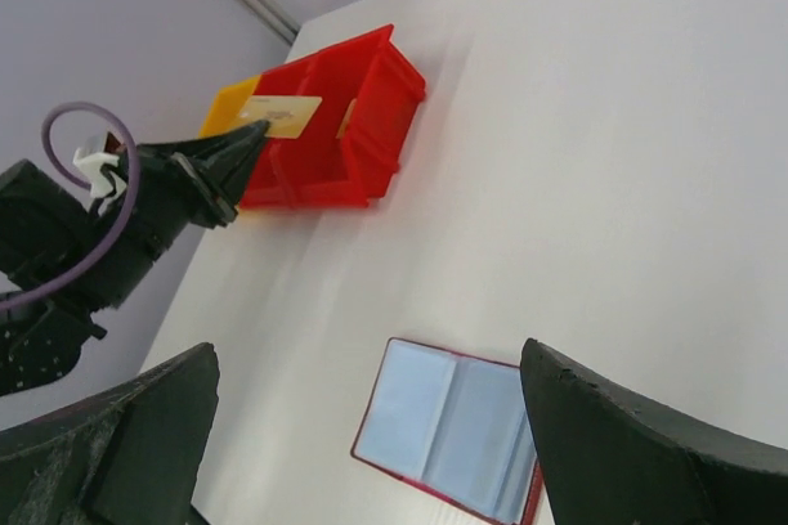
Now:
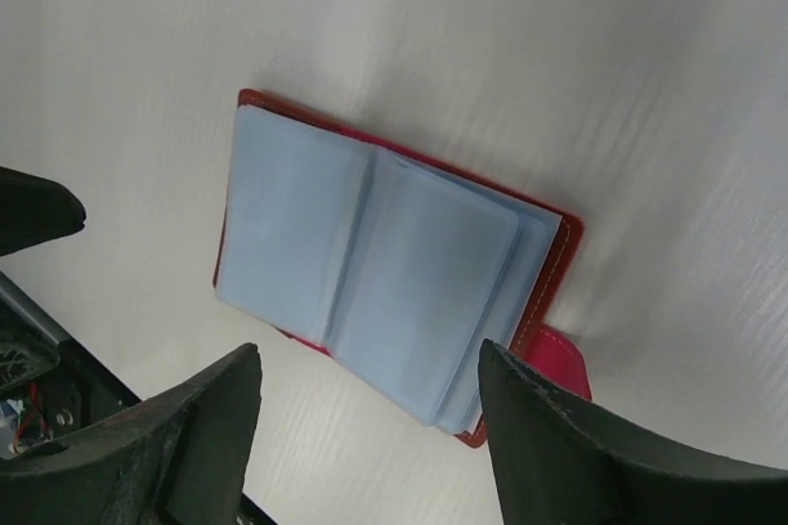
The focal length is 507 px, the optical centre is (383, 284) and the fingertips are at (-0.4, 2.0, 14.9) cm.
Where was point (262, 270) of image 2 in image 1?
[388, 432]
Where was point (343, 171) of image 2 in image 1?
[442, 370]
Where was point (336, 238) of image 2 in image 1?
[435, 408]
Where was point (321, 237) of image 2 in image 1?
[426, 409]
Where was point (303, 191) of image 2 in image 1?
[419, 381]
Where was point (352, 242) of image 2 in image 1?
[444, 409]
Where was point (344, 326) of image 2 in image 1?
[436, 463]
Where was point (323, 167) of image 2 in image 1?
[431, 369]
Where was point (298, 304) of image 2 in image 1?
[407, 453]
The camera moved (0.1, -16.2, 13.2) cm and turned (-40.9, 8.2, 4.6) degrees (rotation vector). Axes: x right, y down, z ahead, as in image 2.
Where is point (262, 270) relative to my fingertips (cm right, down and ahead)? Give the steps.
In image 1: (388, 432)
Lens distortion: small
Corrected for the turn = (388, 432) rotated by (40.9, -8.2, -4.6) degrees = (307, 53)
Parallax in y = 53 - 270 = -217 px
Pixels from centre = 53 - 284 = -231 px
Depth = (focal length · move down - pixels from centre · move ahead) / parallax = (507 · (-16.2) - (-231) · 13.2) / (-217) = (-8213.4 - (-3049.2)) / (-217) = -5164.2 / (-217) = 23.8 cm
Right of the camera = (x - centre x) · depth / focal length = (262 - 383) · 23.8 / 507 = -5.7 cm
Down from the camera = (y - centre y) · depth / focal length = (270 - 284) · 23.8 / 507 = -0.7 cm
From the fingertips = (right, down, depth) - fingertips = (-5.7, -0.7, 23.8) - (-0.4, 2.0, 14.9) = (-5.3, -2.7, 8.9) cm
If I closed now, would that point be between the fingertips? no
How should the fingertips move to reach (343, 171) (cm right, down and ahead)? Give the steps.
In image 1: (442, 370)
Lens distortion: small
Corrected for the turn = (442, 370) rotated by (40.9, -8.2, -4.6) degrees = (360, -26)
Parallax in y = -26 - 171 = -197 px
Pixels from centre = -26 - 284 = -310 px
Depth = (focal length · move down - pixels from centre · move ahead) / parallax = (507 · (-16.2) - (-310) · 13.2) / (-197) = (-8213.4 - (-4092)) / (-197) = -4121.4 / (-197) = 20.9 cm
Right of the camera = (x - centre x) · depth / focal length = (343 - 383) · 20.9 / 507 = -1.6 cm
Down from the camera = (y - centre y) · depth / focal length = (171 - 284) · 20.9 / 507 = -4.7 cm
From the fingertips = (right, down, depth) - fingertips = (-1.6, -4.7, 20.9) - (-0.4, 2.0, 14.9) = (-1.2, -6.7, 6.0) cm
If I closed now, would that point be between the fingertips? no
